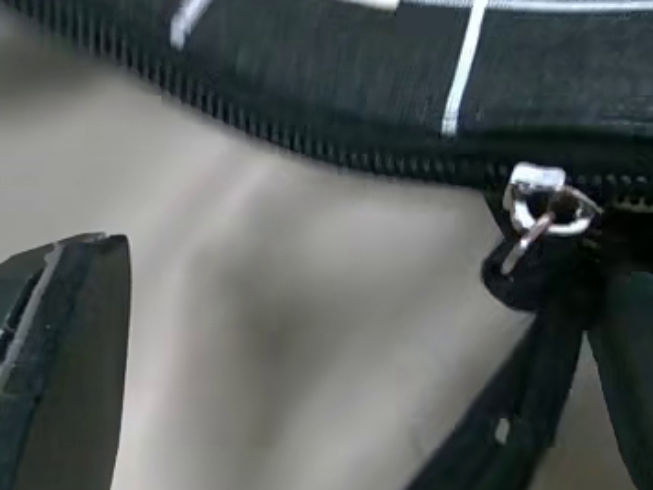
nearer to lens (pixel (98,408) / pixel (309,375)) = Pixel (98,408)
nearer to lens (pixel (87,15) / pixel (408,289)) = Pixel (87,15)
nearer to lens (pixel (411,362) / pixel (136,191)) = Pixel (411,362)
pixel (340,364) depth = 0.121 metres
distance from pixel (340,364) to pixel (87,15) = 0.067 metres
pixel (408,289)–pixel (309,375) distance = 0.022 metres
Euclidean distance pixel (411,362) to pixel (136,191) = 0.064 metres
